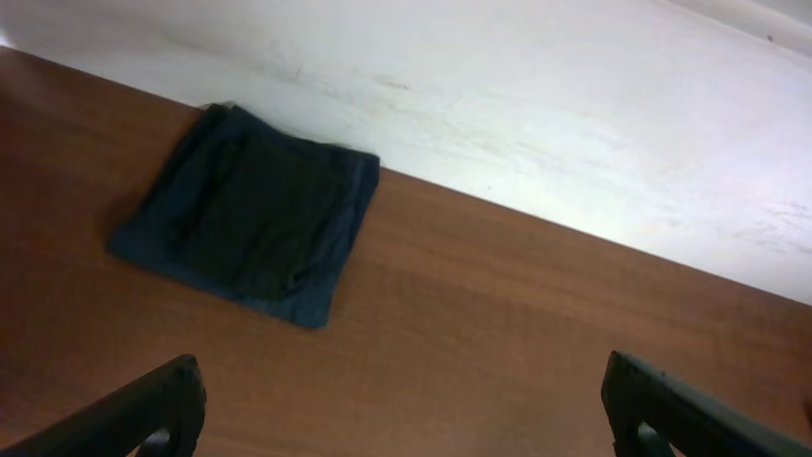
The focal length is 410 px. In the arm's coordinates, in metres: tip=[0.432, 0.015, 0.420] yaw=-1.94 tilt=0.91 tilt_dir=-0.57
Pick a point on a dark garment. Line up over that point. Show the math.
Dark garment: at (244, 226)
Spot straight below the gripper: (311, 408)
Gap right in the picture ≈ -0.102 m
Gap up in the picture ≈ 0.197 m
Picture right, in the arm's axes = (cos(yaw), sin(yaw)) = (cos(-1.94), sin(-1.94)) = (-0.361, -0.933)
Picture up, in the arm's axes = (-sin(yaw), cos(yaw)) = (0.933, -0.361)
Move = gap right · picture right + gap up · picture up = -0.102 · (-0.361, -0.933) + 0.197 · (0.933, -0.361) = (0.221, 0.024) m
Goal = tip + move = (0.432, 0.015) + (0.221, 0.024) = (0.653, 0.039) m
Length of the move = √(0.221² + 0.024²) = 0.222 m
Lined up before moving (within 0.02 m)? 0.222 ≥ 0.02, so no
